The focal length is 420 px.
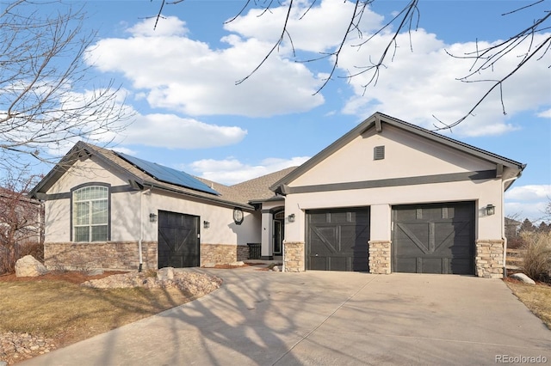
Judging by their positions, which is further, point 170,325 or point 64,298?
point 64,298

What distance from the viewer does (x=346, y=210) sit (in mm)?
15031

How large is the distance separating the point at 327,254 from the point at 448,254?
160 inches

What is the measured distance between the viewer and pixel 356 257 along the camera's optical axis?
48.1 ft

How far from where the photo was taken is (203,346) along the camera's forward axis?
242 inches

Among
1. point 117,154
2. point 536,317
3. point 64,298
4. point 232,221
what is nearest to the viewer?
point 536,317

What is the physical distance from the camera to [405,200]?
13734 mm

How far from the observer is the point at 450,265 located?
13117 mm

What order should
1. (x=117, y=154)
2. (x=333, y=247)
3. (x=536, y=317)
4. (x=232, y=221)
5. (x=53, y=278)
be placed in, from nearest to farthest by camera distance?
(x=536, y=317)
(x=53, y=278)
(x=333, y=247)
(x=117, y=154)
(x=232, y=221)

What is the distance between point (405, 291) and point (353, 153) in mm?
6119

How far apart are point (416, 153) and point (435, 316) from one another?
7416 mm

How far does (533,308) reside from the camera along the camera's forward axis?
26.4 feet

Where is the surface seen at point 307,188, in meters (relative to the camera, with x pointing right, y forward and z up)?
(1.18, 15.56, -0.21)

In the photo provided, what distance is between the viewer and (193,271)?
13930 millimetres

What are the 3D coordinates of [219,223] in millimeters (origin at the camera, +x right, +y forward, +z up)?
(-2797, 21062, -2028)

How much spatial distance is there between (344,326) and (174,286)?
5468 millimetres

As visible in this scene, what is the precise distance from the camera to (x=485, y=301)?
8.83 m

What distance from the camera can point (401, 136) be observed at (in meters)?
14.3

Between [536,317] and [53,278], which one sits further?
[53,278]

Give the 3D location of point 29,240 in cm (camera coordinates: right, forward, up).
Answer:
(-1046, 1806, -247)

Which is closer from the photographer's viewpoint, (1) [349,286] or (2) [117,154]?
(1) [349,286]

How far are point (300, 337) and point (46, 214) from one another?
15927 mm

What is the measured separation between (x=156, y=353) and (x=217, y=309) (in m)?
2.78
